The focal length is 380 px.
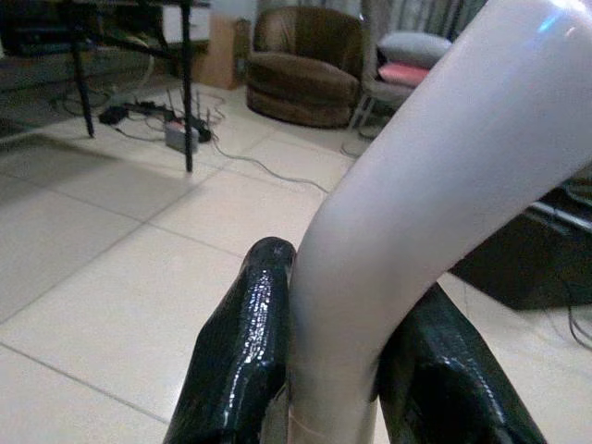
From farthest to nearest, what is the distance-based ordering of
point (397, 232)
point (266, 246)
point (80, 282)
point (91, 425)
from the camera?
point (80, 282), point (91, 425), point (266, 246), point (397, 232)

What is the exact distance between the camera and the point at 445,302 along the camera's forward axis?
2.66 inches

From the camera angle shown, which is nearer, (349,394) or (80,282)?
(349,394)

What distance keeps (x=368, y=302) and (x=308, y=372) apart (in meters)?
0.020

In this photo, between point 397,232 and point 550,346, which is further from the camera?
point 550,346

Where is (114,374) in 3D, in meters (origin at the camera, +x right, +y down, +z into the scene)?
(-0.353, 0.304, 0.727)

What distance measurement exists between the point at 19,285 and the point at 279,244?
101.3 cm

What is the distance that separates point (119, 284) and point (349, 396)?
94.1cm

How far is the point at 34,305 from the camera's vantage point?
82.1 cm

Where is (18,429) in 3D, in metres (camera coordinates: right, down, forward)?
(-0.464, 0.354, 0.630)

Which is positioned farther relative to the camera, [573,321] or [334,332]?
[573,321]

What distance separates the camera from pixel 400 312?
0.063 metres

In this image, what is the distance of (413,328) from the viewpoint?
0.201ft

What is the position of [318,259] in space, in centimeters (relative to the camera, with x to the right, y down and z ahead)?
(0.4, 0.7, 6.4)

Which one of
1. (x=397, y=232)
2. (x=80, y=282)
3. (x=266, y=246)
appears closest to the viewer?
(x=397, y=232)

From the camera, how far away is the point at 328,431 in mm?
81

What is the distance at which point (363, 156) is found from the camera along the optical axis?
63mm

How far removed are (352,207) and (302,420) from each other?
0.049 m

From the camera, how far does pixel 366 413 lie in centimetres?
8.2

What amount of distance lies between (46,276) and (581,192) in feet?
4.542

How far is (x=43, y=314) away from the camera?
808 millimetres

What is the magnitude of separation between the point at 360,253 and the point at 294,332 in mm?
21

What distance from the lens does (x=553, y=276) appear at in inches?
37.97
